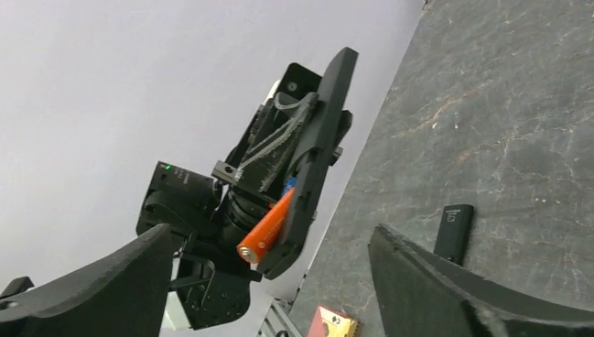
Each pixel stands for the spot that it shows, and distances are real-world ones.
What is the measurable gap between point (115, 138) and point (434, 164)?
0.53 metres

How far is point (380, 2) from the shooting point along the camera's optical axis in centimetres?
83.7

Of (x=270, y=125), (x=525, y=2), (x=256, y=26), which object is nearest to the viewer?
(x=270, y=125)

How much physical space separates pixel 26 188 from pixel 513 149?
727mm

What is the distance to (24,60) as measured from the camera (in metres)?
0.64

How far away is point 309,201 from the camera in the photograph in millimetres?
170

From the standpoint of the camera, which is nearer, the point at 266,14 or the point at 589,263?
the point at 589,263

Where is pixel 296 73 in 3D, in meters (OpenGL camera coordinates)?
(-0.001, 0.084, -0.356)

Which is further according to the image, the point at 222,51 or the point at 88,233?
the point at 222,51

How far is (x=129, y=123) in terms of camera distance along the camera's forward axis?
2.275 ft

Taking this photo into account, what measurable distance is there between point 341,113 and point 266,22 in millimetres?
605

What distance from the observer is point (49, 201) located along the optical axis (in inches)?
25.88

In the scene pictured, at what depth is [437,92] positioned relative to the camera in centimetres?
62.2

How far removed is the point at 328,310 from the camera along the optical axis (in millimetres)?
576

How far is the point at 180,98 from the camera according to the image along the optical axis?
72.0 cm

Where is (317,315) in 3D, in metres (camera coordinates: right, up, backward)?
(0.030, -0.226, -0.599)

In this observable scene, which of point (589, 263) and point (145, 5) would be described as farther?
point (145, 5)

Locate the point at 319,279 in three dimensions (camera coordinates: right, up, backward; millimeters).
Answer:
(39, -194, -683)

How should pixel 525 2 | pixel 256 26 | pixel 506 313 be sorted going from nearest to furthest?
pixel 506 313, pixel 525 2, pixel 256 26

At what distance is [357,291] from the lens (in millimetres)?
571

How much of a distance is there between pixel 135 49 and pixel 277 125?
0.52 m

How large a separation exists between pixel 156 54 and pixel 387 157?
0.44 metres

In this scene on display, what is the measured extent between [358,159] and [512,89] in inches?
12.26
